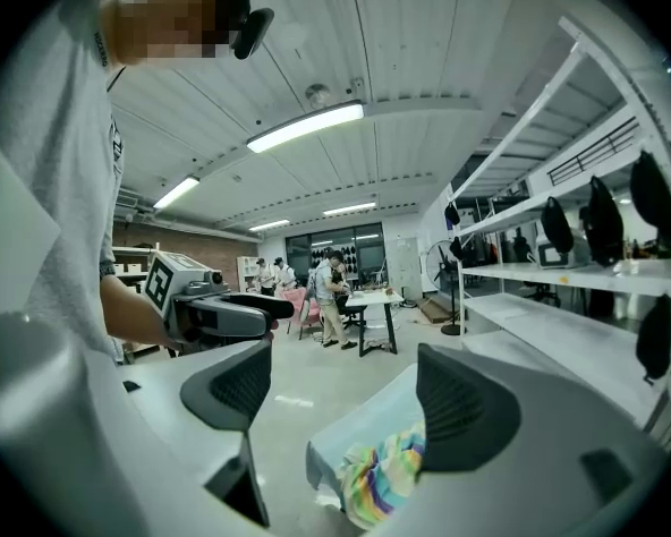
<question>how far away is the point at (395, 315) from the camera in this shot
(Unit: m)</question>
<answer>3.57 meters</answer>
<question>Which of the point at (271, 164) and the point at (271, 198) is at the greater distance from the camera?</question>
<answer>The point at (271, 198)</answer>
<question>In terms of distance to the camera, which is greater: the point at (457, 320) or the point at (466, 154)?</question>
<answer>The point at (457, 320)</answer>
